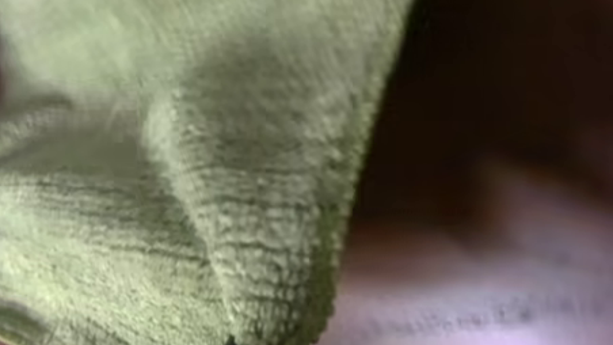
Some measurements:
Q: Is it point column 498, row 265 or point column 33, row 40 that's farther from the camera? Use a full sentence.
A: Of point column 498, row 265 and point column 33, row 40, the one with the larger depth is point column 33, row 40.
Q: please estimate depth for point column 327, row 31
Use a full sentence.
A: From where the picture was taken, point column 327, row 31 is about 0.134 m away.
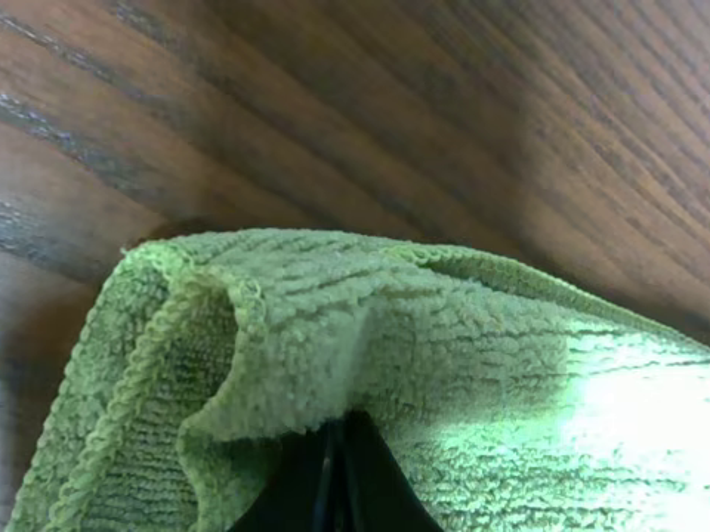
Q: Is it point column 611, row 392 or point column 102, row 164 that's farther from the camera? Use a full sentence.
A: Of point column 611, row 392 and point column 102, row 164, the one with the larger depth is point column 611, row 392.
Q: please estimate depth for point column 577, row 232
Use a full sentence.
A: From where the picture was taken, point column 577, row 232 is about 0.123 m away.
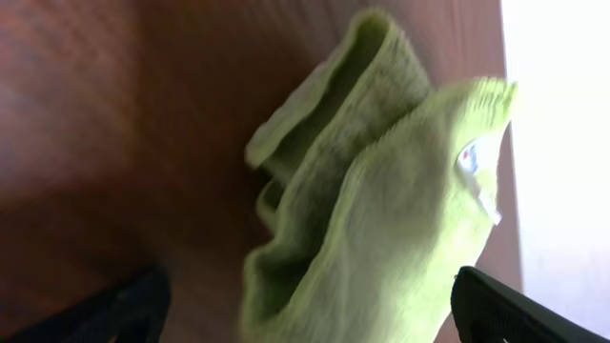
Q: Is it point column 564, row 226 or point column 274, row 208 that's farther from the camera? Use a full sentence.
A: Of point column 564, row 226 and point column 274, row 208, the one with the larger depth is point column 564, row 226.
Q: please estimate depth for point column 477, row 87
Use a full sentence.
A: From where the picture was taken, point column 477, row 87 is about 0.110 m away.
